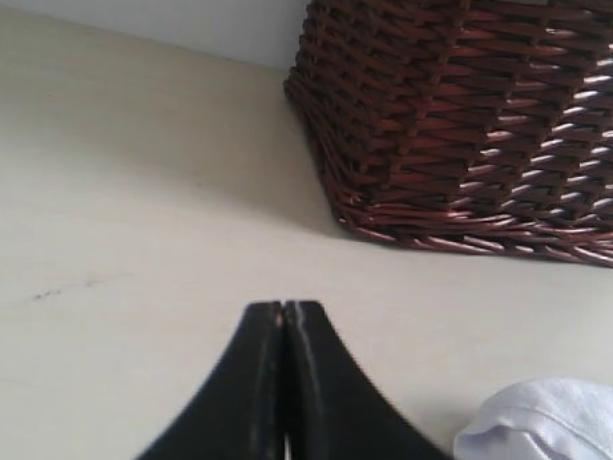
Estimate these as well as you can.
The segment joining the spot at x=251, y=392 and the wicker basket at x=504, y=72 has a length of 0.353 meters.
The distance between the lens and the wicker basket at x=504, y=72 is 0.395 meters.
For the spot at x=17, y=107 versus the spot at x=274, y=298, the deeper object is the spot at x=17, y=107.
Along the camera's viewing axis, the spot at x=607, y=414 is 0.365 meters out.
Behind the spot at x=251, y=392, at a greater camera distance, sits the spot at x=565, y=8, by 0.288 meters.
